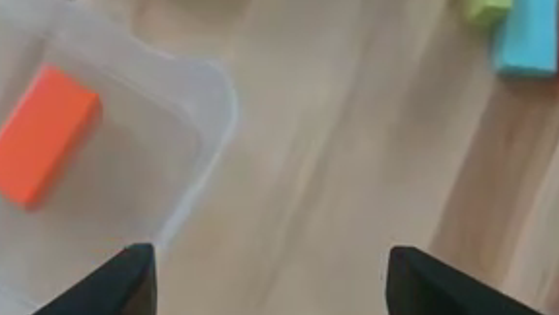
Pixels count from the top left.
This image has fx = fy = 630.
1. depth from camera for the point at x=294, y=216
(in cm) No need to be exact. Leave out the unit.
33
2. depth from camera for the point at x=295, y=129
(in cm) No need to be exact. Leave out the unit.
33
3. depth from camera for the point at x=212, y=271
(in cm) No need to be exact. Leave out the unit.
31
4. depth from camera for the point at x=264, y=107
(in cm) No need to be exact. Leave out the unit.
33
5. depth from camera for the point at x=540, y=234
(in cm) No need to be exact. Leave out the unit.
35
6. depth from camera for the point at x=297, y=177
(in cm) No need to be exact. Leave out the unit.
33
